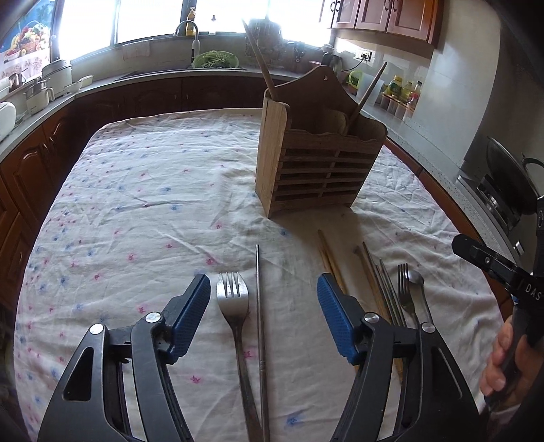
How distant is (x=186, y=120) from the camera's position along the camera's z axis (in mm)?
426

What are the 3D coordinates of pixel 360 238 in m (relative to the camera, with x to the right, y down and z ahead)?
(0.133, 0.021, 0.260)

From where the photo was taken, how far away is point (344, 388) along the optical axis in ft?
0.434

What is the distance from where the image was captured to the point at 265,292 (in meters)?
0.193

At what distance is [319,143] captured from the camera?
0.654 ft

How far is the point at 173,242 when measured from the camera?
0.213 meters

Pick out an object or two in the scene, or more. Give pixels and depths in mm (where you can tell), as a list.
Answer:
- large fork (233, 299): 172 mm
- tablecloth (136, 190): 261 mm
- metal chopstick (260, 323): 171 mm
- wok (510, 180)
- wooden slatted utensil holder (316, 163): 221 mm
- sink (195, 45)

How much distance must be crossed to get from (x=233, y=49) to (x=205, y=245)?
63.64 inches

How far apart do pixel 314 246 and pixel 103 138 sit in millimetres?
505

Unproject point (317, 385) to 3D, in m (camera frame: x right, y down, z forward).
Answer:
(0.048, 0.138, 0.135)

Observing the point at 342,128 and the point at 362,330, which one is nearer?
the point at 362,330

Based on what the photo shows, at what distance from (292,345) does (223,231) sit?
0.141 m

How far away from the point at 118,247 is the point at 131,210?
5.7cm

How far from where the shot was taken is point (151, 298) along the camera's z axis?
0.167 metres

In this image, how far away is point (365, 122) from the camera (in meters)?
0.235

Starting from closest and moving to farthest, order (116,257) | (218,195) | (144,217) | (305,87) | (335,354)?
(335,354) < (116,257) < (305,87) < (144,217) < (218,195)

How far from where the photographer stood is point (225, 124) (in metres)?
0.432

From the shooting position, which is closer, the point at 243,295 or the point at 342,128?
the point at 243,295
